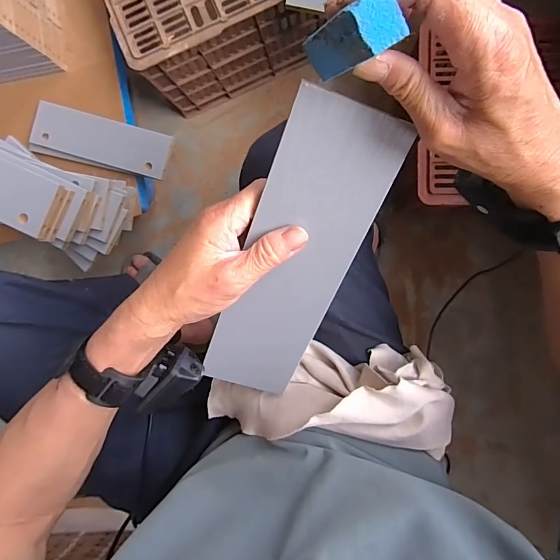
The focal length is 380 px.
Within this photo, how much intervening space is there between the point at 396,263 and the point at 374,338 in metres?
0.459

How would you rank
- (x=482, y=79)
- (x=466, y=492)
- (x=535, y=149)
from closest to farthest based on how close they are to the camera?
(x=482, y=79)
(x=535, y=149)
(x=466, y=492)

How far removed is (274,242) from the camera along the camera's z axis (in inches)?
10.64

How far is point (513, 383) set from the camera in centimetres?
79.0

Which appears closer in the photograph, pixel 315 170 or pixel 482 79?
pixel 482 79

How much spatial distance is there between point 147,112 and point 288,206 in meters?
0.751

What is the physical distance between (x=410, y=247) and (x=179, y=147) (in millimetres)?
559

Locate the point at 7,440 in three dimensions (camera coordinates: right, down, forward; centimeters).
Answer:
(-21.2, 12.3, 33.0)

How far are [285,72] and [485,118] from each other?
729 millimetres

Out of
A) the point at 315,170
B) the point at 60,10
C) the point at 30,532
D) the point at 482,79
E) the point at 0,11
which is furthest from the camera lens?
the point at 60,10

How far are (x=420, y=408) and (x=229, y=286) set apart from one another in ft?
0.711

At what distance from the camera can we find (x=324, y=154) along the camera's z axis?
0.248 m

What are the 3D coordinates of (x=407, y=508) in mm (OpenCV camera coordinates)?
(89, 153, 272)

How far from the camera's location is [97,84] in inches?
27.98

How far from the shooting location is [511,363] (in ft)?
2.575

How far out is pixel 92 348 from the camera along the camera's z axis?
0.304 meters

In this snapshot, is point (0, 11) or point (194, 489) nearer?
point (194, 489)

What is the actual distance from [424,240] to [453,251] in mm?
64

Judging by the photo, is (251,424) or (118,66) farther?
(118,66)

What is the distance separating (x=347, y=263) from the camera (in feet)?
0.963

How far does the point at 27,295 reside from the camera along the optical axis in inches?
16.80

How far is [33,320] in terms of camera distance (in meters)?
0.420

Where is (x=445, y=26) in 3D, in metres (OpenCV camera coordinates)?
(0.078, -0.120, 0.161)
